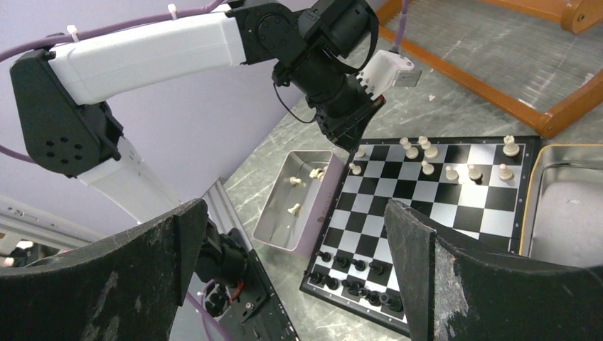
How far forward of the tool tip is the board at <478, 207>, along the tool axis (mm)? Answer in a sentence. Depth-wise, along the approach, the board at <478, 207> lies in front of the fingers by 131 millimeters.
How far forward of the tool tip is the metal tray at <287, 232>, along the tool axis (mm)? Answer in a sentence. Depth-wise, along the approach, the metal tray at <287, 232> lies in front of the fingers by 201 millimeters.
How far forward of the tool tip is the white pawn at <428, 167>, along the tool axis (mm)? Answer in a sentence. Depth-wise, along the approach, the white pawn at <428, 167> lies in front of the fingers by 213 millimeters.
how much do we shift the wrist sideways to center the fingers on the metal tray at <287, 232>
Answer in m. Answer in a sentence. The left/right gap between the gripper fingers and the metal tray at <287, 232> measures 0.032 meters to the left.
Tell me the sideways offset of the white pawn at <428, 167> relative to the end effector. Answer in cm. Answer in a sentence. Compared with the fingertips, the white pawn at <428, 167> sits off to the side by 18.3 centimeters to the right.
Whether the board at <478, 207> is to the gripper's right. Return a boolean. True
